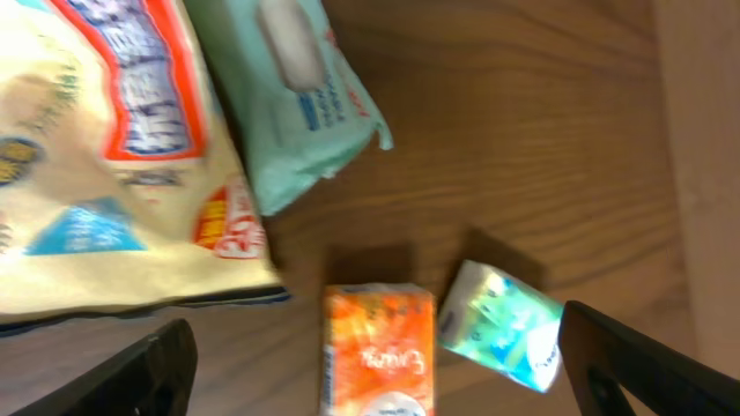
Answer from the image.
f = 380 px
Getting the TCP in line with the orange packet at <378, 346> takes 0.6 centimeters to the right and 6.7 centimeters down.
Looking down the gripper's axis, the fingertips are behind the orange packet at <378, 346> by 6.7 centimeters.
